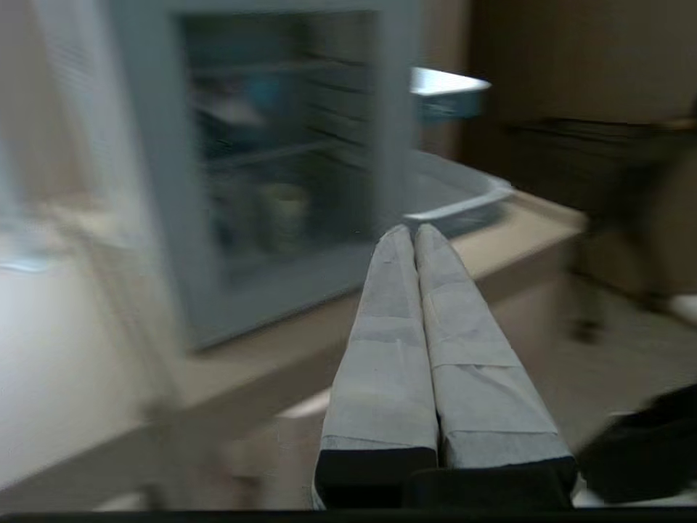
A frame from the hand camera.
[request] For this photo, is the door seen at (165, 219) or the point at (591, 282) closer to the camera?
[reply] the door seen at (165, 219)
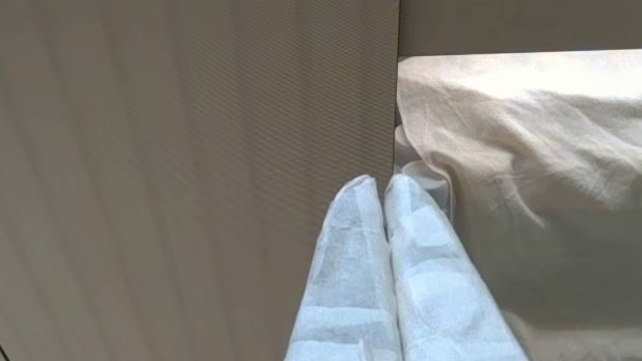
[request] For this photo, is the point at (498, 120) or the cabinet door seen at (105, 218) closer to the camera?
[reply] the cabinet door seen at (105, 218)
